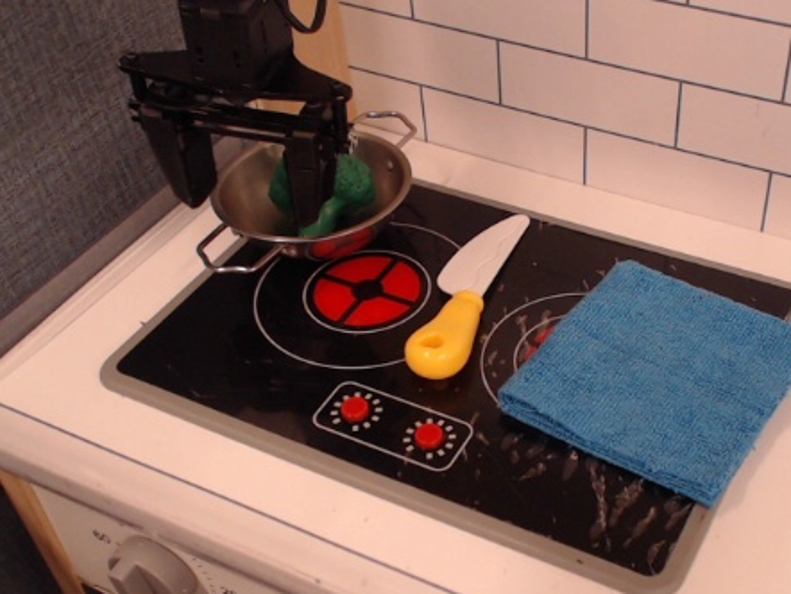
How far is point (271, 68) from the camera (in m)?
0.467
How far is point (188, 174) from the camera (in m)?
0.495
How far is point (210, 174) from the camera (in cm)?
51.5
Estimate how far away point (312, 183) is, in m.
0.478
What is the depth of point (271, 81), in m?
0.463
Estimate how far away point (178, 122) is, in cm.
47.6
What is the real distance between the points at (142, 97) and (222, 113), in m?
0.037
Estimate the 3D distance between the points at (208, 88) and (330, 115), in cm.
5.1
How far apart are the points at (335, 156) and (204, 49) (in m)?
0.074
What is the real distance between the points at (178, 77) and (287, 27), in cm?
5.2
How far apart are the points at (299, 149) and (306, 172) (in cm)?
1.1
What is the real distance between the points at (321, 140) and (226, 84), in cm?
4.4
